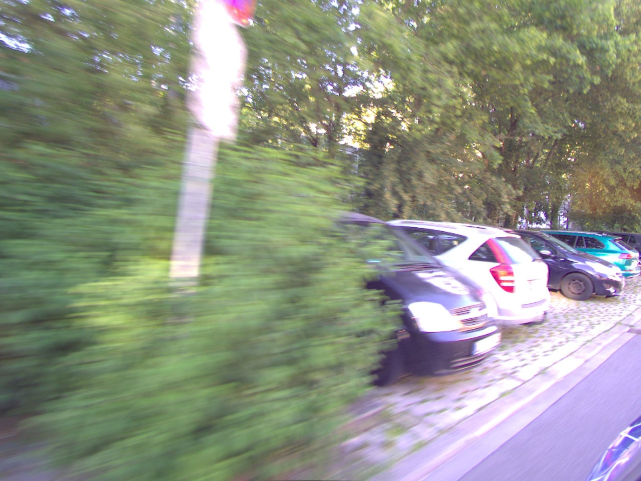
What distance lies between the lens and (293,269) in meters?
2.88

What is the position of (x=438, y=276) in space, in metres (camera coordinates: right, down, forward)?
(1.20, 0.35, 4.06)

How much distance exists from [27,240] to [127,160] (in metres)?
1.91

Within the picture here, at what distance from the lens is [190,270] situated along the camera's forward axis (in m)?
2.38

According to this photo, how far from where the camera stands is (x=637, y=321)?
7359mm

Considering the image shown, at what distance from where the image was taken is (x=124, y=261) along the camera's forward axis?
2.29 m

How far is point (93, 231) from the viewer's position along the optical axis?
263cm

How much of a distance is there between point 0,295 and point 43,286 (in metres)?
0.23

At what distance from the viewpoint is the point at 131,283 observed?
2.84m

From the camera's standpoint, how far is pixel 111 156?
445cm

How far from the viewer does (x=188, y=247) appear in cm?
237

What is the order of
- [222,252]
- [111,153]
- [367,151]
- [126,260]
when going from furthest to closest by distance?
1. [367,151]
2. [111,153]
3. [126,260]
4. [222,252]

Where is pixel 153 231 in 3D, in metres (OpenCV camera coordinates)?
(-1.04, -0.06, 2.45)

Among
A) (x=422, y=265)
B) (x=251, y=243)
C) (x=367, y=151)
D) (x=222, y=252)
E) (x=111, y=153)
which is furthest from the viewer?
(x=367, y=151)

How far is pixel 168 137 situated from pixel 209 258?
403cm

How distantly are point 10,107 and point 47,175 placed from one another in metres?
0.75

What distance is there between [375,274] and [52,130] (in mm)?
3301

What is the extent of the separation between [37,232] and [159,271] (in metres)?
1.20

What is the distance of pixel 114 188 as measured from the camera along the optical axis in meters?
3.53

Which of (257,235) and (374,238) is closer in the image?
(257,235)

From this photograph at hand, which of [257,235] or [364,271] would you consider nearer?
[257,235]

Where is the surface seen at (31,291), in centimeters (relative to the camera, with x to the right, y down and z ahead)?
(-174, 29, 237)

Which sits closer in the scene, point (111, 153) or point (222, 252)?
point (222, 252)
